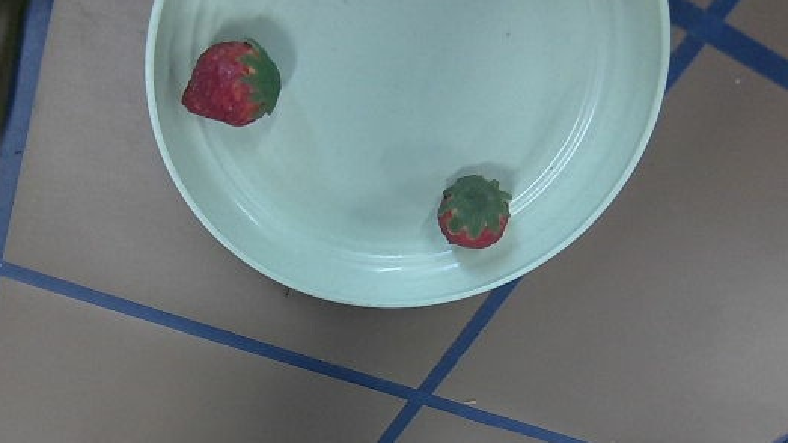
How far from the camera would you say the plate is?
27.7 centimeters.
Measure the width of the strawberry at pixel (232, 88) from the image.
3.1 centimeters.
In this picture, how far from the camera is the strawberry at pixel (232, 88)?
25.4 centimeters.
